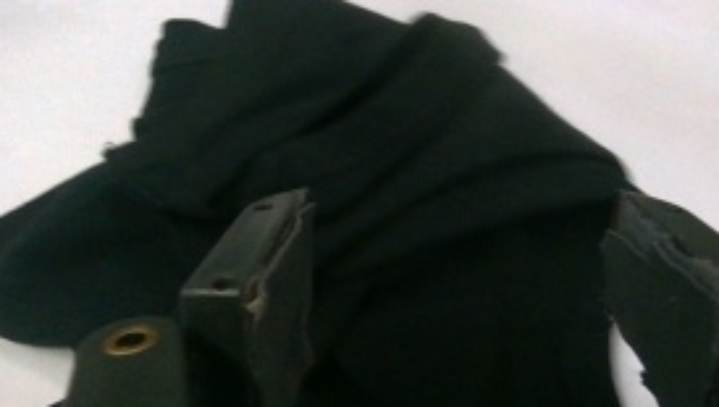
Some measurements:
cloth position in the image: (400,192)
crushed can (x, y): Not in frame.
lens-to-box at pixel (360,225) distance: Not in view.
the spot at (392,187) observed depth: 18.1 centimetres.
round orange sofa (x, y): Not in frame.
